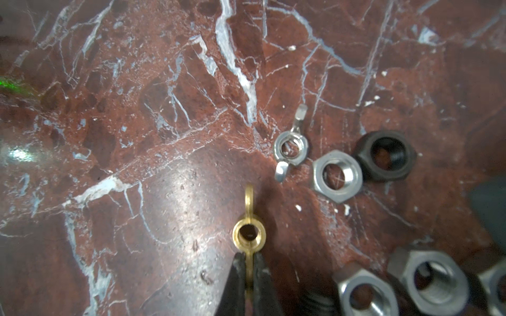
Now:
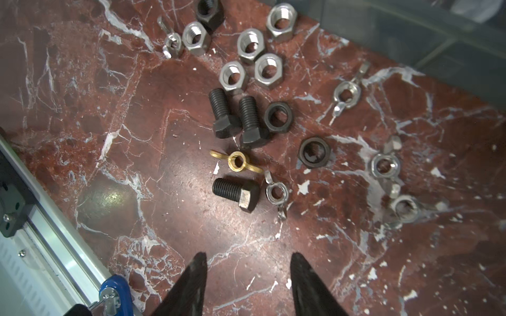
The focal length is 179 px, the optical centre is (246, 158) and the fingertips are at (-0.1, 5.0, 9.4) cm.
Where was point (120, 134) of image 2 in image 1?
[126, 192]
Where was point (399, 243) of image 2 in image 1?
out of view
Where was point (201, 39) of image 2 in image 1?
[345, 191]
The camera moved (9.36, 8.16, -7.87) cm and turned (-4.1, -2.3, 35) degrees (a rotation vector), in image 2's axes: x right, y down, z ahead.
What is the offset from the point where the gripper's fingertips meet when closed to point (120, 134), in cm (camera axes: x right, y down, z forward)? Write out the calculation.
In image 1: (126, 192)
Lens distortion: small
Corrected for the turn = (126, 192) rotated by (4.1, 2.3, -35) degrees = (174, 237)
Shift in y = 237 − 134 = 103 px
Pixels from centre = 237 − 158 = 79 px
Depth = (focal length × move down − pixels from centre × move ahead) ÷ shift = (179 × 8.16 − 79 × (-7.87)) ÷ 103 = (1460.64 − (-621.73)) ÷ 103 = 2082.37 ÷ 103 = 20.2 cm
Right of the camera = (x − centre x) × depth ÷ focal length = (120 − 246) × 20.2 ÷ 179 = -14.2 cm
Down from the camera = (y − centre y) × depth ÷ focal length = (134 − 158) × 20.2 ÷ 179 = -2.7 cm
From the fingertips = (right, down, depth) − fingertips = (-14.2, -2.7, 20.2) − (-0.1, 5.0, 9.4) = (-14.1, -7.7, 10.8) cm
If I closed now, would that point be between the fingertips? no
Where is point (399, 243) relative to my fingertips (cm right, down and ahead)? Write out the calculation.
In image 1: out of view, so can't triangulate
Depth ≈ 13.8 cm
Right of the camera ≈ 11.9 cm
Down from the camera ≈ 6.1 cm
From the fingertips = (right, down, depth) − fingertips = (11.9, 6.1, 13.8) − (-0.1, 5.0, 9.4) = (12.0, 1.1, 4.4) cm
If I closed now, would that point be between the fingertips? no
